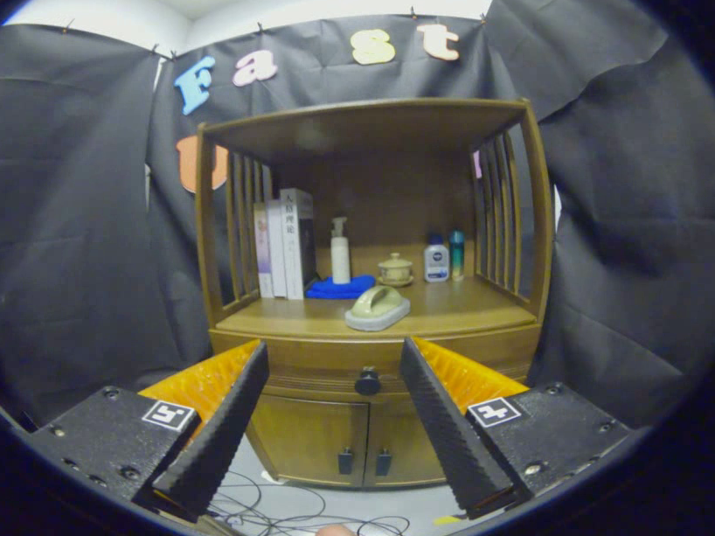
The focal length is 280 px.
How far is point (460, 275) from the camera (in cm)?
68.4
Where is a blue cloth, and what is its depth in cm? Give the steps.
Position in the image: (324, 290)
Endpoints: (307, 290), (372, 286)
Apparent size = √((372 − 307)² + (290 − 286)²) = 65 px
Actual size ≈ 14.8 cm
Depth = focal length × actual size ÷ apparent size = 280 × 14.8 ÷ 65 = 63.8 cm
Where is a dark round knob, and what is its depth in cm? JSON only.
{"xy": [367, 386], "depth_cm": 34.6}
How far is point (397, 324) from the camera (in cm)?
42.7
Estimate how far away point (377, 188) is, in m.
0.735
